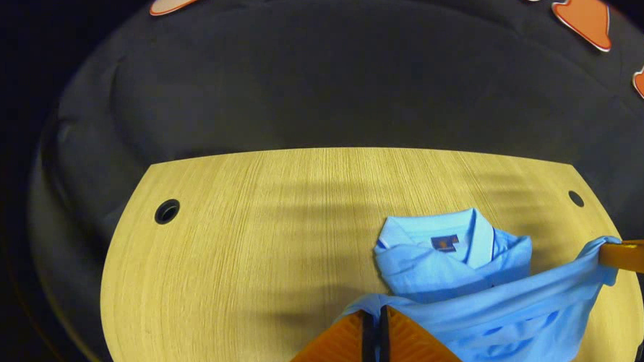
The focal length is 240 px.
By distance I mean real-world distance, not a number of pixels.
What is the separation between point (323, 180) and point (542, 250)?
0.392 metres

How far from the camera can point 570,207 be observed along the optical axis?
0.914 ft

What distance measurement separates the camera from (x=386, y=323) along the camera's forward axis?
103 mm

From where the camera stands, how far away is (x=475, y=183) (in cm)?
33.9

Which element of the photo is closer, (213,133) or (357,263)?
(357,263)

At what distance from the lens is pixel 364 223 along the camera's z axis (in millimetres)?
301

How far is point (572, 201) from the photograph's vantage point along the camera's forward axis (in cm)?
28.8

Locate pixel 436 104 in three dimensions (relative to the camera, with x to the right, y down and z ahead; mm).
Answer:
(171, -146, 318)

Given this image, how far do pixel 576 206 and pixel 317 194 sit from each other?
572 millimetres

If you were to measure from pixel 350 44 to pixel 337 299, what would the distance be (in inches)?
14.03

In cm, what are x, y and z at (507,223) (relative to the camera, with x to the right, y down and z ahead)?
(28.9, 6.9, 27.2)

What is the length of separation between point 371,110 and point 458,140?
0.600 ft

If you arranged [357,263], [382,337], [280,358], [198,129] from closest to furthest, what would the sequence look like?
[382,337], [280,358], [357,263], [198,129]

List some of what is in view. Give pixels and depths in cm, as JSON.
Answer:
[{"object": "wooden table", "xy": [240, 264], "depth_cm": 27.2}, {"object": "light blue collared shirt", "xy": [464, 286], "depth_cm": 20.3}]

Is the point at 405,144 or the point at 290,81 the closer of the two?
the point at 290,81

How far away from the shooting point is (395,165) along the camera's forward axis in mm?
378

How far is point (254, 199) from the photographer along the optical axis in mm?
346

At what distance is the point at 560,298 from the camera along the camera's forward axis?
5.01 inches
